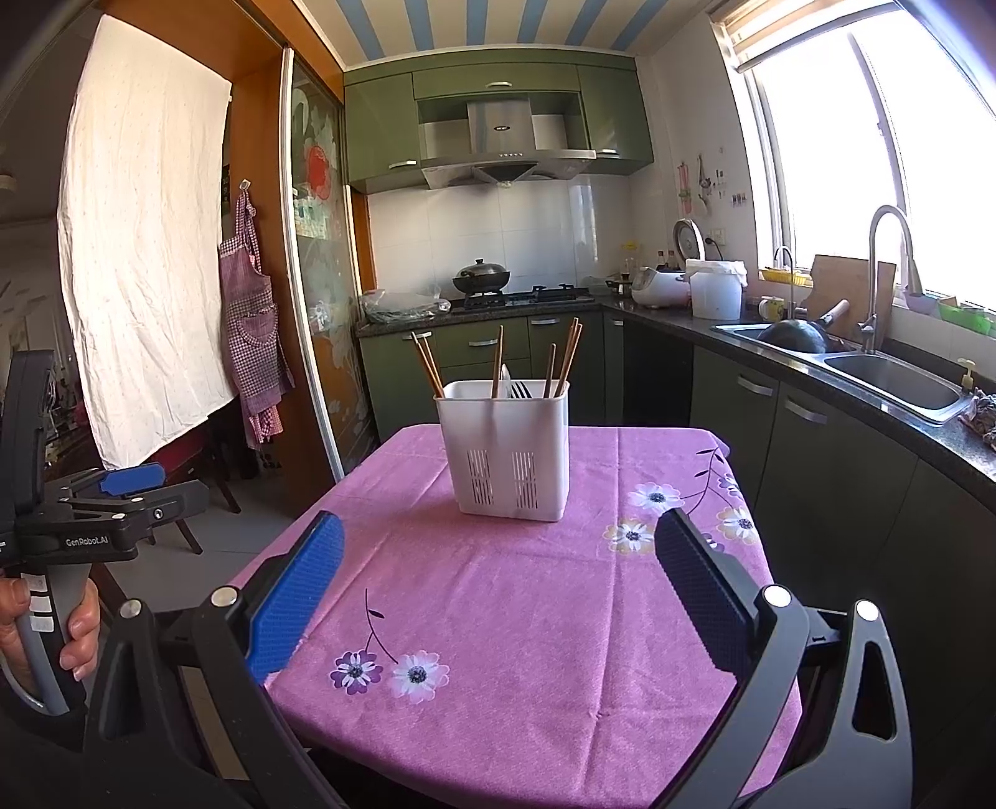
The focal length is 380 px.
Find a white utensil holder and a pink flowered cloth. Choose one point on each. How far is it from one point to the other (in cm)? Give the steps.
White utensil holder: pixel (506, 447), depth ≈ 41.4 cm
Pink flowered cloth: pixel (485, 661), depth ≈ 26.8 cm
Difference across the image ≈ 16.9 cm
Depth difference = 41.4 - 26.8 = 14.6 cm
Distance = √(difference across the image² + depth difference²) = √(16.9² + 14.6²) = 22.3 cm
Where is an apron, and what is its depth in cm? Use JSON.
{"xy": [254, 355], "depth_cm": 123.5}
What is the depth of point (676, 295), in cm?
145.2
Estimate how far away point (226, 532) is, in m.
1.56
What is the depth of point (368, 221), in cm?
212.8
